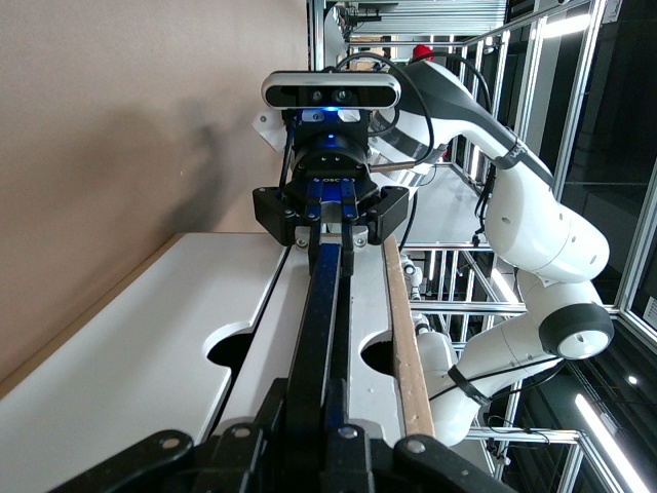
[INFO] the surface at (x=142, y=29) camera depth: 31.4 centimetres
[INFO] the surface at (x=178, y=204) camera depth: 38.6 centimetres
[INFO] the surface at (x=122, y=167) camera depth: 29.4 centimetres
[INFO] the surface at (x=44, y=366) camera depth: 20.9 centimetres
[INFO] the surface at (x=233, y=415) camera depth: 17.8 centimetres
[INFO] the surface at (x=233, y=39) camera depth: 53.8 centimetres
